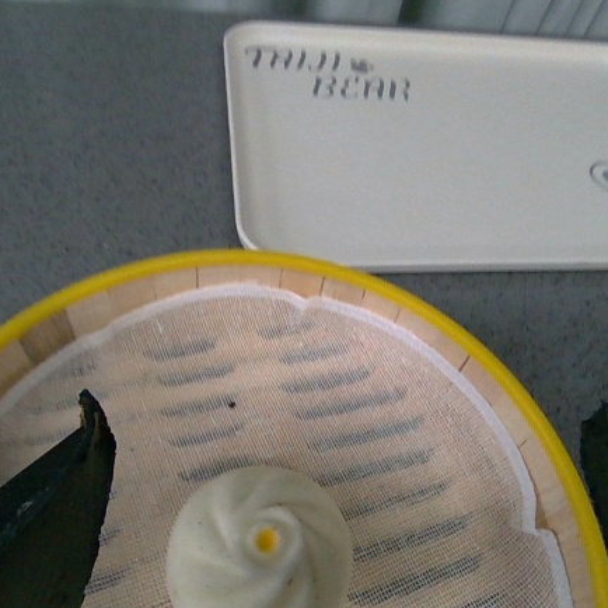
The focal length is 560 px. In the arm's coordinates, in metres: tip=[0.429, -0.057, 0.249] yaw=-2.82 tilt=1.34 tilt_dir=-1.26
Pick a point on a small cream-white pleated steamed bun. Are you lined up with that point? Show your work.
Small cream-white pleated steamed bun: at (259, 542)
Spot straight below the gripper: (297, 593)
Error right in the image ≈ -0.011 m
Error up in the image ≈ 0.011 m
Image right, in the arm's axes = (cos(yaw), sin(yaw)) = (cos(-2.82), sin(-2.82)) = (-0.949, -0.316)
Image up, in the arm's axes = (-sin(yaw), cos(yaw)) = (0.316, -0.949)
Move = error right × image right + error up × image up = -0.011 × (-0.949, -0.316) + 0.011 × (0.316, -0.949) = (0.014, -0.007) m
New position = tip + move = (0.429, -0.057) + (0.014, -0.007) = (0.443, -0.064) m
Distance to move = √(0.014² + (-0.007)²) = 0.016 m
Lined up (within 0.02 m)? 0.016 < 0.02, so yes
